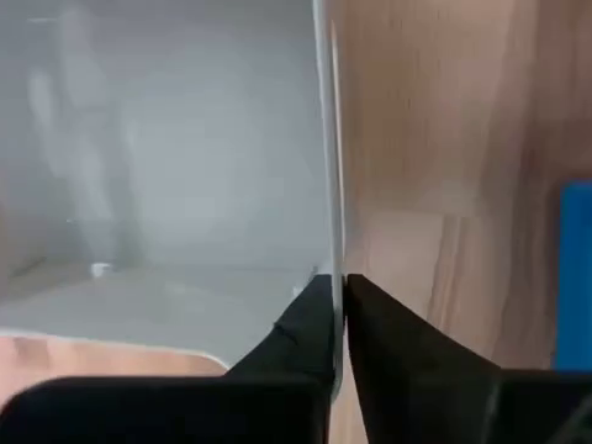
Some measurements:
Ranking the point at (561, 188) and the point at (470, 310) by distance from the camera, which comes out farther?
=> point at (470, 310)
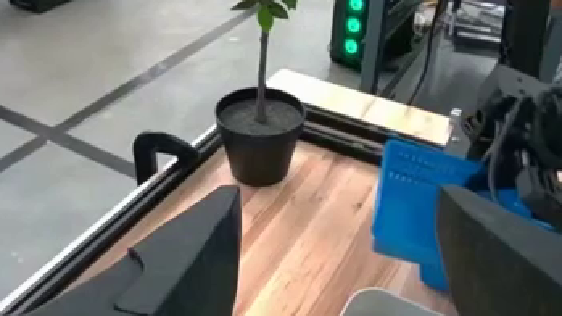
Ranking the point at (176, 313) and the point at (134, 68) by distance from the camera, which comes out farther?
=> point at (134, 68)
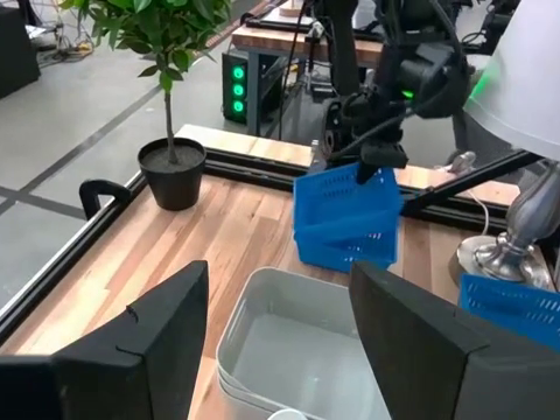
Ranking the point at (303, 49) and the point at (53, 20) by distance from the camera, which comes out farther?
=> point at (53, 20)
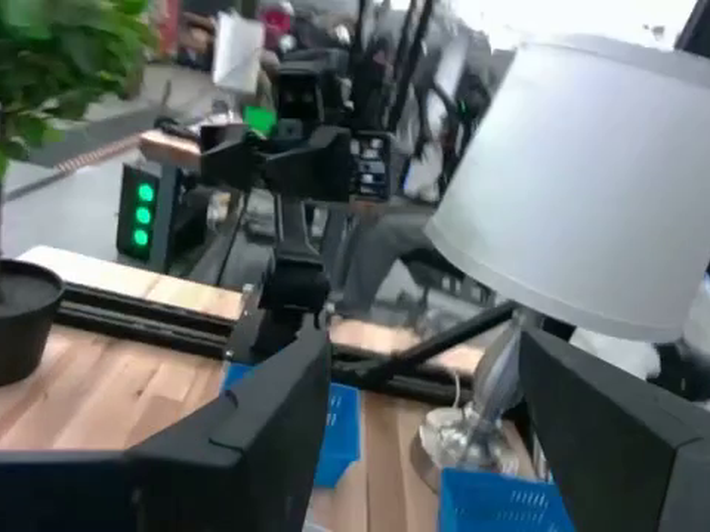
Ranking the point at (148, 185) and the point at (277, 498) by distance from the camera, which comes out farther?
=> point at (148, 185)
